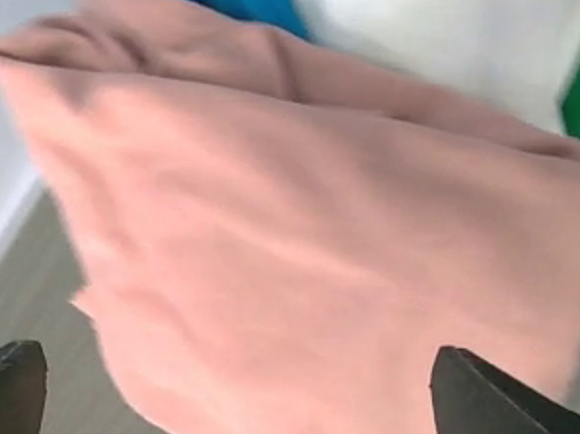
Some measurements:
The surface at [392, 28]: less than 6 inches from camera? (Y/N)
N
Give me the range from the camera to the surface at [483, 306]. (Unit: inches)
Approx. 8.8 inches
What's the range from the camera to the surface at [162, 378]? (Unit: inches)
Approx. 12.9 inches
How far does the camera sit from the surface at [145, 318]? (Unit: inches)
Approx. 12.1 inches
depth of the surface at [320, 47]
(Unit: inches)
Approx. 10.9 inches
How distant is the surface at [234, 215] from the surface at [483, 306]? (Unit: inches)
Approx. 3.2 inches
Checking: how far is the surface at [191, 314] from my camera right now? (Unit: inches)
Approx. 10.6 inches
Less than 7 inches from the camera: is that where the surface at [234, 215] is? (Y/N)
N
